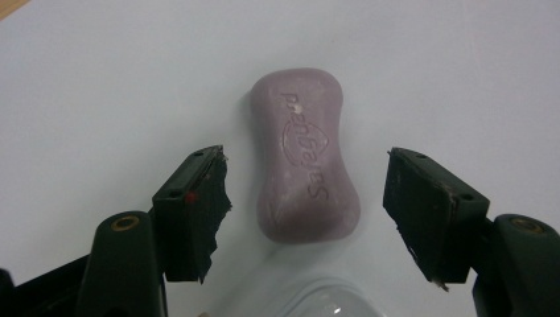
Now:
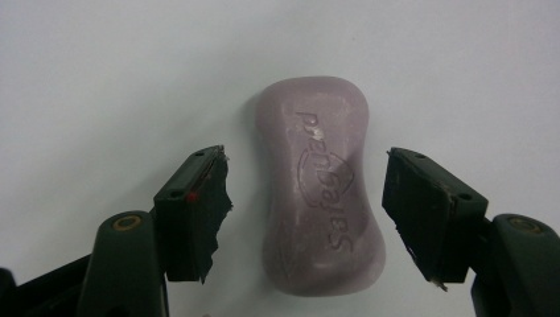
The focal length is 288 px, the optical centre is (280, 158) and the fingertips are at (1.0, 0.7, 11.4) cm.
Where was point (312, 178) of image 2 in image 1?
[294, 143]
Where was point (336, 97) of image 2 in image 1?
[312, 80]
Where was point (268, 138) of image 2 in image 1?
[259, 115]
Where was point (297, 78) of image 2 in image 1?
[284, 70]
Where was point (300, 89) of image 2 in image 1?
[284, 76]
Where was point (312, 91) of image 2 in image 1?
[293, 77]
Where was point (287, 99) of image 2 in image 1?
[273, 84]
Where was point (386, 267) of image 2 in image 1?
[361, 218]
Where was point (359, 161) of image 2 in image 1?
[334, 131]
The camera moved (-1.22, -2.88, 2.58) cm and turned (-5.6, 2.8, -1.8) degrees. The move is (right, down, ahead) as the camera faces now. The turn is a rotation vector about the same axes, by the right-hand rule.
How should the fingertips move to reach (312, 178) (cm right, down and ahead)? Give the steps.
In image 1: (294, 143)
Lens distortion: small
Corrected for the turn = (294, 143) rotated by (5.6, -2.8, 1.8) degrees = (281, 115)
Disparity in y = 115 − 178 = -63 px
Pixels from centre = 115 − 158 = -43 px
Depth = (focal length × move down − pixels from centre × move ahead) / disparity = (288 × (-2.88) − (-43) × 2.58) / (-63) = (-829.44 − (-110.94)) / (-63) = -718.5 / (-63) = 11.4 cm
Right of the camera = (x − centre x) × depth / focal length = (312 − 280) × 11.4 / 288 = 1.3 cm
Down from the camera = (y − centre y) × depth / focal length = (178 − 158) × 11.4 / 288 = 0.8 cm
Offset = (right, down, depth) − fingertips = (1.3, 0.8, 11.4) − (1.0, 0.7, 11.4) = (0.3, 0.1, 0.0) cm
Would the fingertips close on that exact spot? yes
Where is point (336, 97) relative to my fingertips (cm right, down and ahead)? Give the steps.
In image 1: (312, 80)
Lens distortion: small
Corrected for the turn = (312, 80) rotated by (5.6, -2.8, 1.8) degrees = (302, 50)
Disparity in y = 50 − 97 = -47 px
Pixels from centre = 50 − 158 = -108 px
Depth = (focal length × move down − pixels from centre × move ahead) / disparity = (288 × (-2.88) − (-108) × 2.58) / (-47) = (-829.44 − (-278.64)) / (-47) = -550.8 / (-47) = 11.7 cm
Right of the camera = (x − centre x) × depth / focal length = (336 − 280) × 11.7 / 288 = 2.3 cm
Down from the camera = (y − centre y) × depth / focal length = (97 − 158) × 11.7 / 288 = -2.5 cm
Offset = (right, down, depth) − fingertips = (2.3, -2.5, 11.7) − (1.0, 0.7, 11.4) = (1.3, -3.2, 0.3) cm
Would the fingertips close on that exact spot? no
